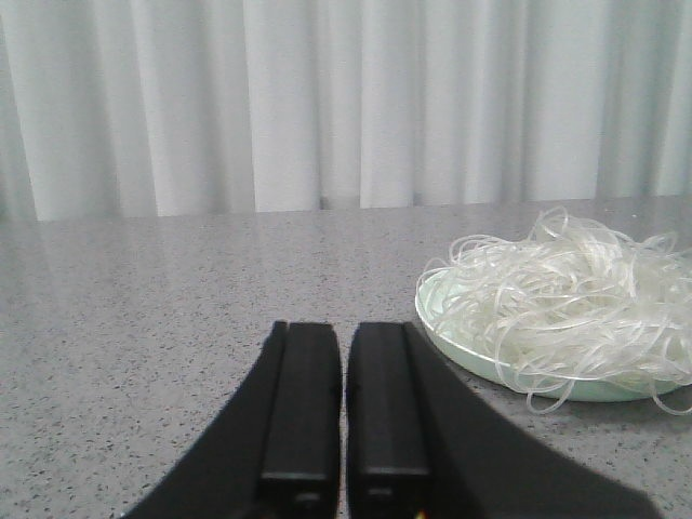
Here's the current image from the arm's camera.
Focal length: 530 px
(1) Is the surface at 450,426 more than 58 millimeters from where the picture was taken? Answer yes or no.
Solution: yes
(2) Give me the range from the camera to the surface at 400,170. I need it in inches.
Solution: 28.3 inches
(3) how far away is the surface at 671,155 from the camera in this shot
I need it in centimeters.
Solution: 71.8 centimeters
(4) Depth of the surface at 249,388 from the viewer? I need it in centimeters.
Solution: 8.8 centimeters
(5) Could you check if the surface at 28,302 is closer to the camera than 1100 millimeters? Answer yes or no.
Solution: yes
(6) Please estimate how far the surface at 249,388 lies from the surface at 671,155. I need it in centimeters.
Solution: 78.7 centimeters
